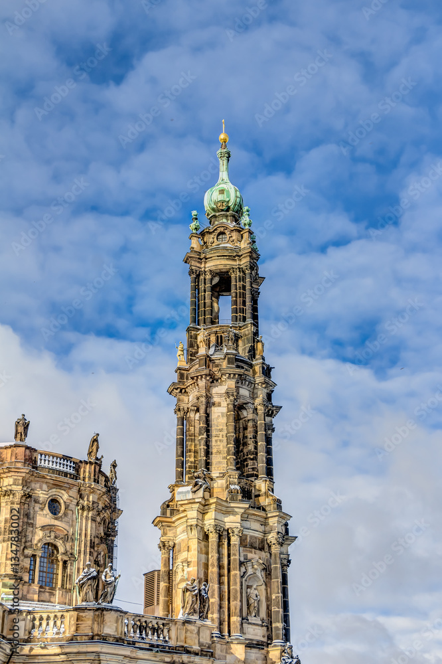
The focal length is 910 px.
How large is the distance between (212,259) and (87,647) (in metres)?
29.4

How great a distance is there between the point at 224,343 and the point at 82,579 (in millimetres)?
21127

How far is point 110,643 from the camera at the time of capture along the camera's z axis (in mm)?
40344

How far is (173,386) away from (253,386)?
5144mm

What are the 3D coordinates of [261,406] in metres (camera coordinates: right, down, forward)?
(2.53, 4.66, 57.34)

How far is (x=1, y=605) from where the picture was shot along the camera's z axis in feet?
131

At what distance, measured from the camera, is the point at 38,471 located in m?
50.8

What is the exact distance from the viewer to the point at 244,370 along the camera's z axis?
57281mm

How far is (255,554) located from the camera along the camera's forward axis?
52.5 metres

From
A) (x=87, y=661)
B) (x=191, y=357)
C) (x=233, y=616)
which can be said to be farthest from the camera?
(x=191, y=357)

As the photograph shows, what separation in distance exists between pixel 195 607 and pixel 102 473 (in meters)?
11.1

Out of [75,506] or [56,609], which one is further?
[75,506]

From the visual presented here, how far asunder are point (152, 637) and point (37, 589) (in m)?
8.91

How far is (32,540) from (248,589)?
1241cm

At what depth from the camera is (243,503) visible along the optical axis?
51781 millimetres

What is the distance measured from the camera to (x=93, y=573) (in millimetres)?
41219

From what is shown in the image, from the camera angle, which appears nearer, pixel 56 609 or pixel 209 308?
pixel 56 609

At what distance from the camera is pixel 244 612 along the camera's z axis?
50.7 m

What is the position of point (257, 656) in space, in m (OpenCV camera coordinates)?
(1.99, 17.80, 50.00)

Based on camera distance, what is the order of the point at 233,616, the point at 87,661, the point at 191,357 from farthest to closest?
the point at 191,357, the point at 233,616, the point at 87,661

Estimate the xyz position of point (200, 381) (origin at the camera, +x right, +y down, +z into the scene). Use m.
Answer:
(-1.29, 3.05, 56.25)

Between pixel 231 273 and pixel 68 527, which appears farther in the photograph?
pixel 231 273

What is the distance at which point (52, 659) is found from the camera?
131 ft
